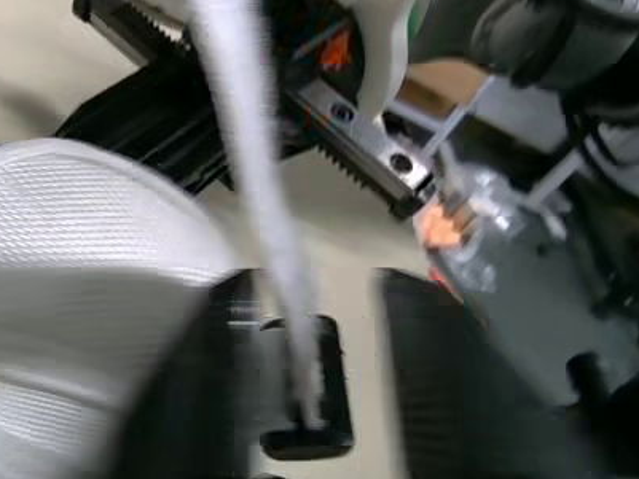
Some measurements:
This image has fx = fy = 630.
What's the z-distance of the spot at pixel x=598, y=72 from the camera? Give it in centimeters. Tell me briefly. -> The estimated depth of the spot at pixel x=598, y=72 from the camera is 25.5 centimeters.
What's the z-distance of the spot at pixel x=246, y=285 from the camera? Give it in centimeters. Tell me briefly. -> The estimated depth of the spot at pixel x=246, y=285 from the camera is 9.2 centimeters.
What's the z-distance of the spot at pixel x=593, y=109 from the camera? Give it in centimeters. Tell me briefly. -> The estimated depth of the spot at pixel x=593, y=109 from the camera is 27.9 centimeters.
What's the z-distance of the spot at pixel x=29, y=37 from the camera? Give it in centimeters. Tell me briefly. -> The estimated depth of the spot at pixel x=29, y=37 from the camera is 21.7 centimeters.
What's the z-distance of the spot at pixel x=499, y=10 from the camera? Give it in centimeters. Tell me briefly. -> The estimated depth of the spot at pixel x=499, y=10 from the camera is 22.0 centimeters.
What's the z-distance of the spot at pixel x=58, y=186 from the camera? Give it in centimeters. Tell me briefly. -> The estimated depth of the spot at pixel x=58, y=186 from the camera is 9.7 centimeters.
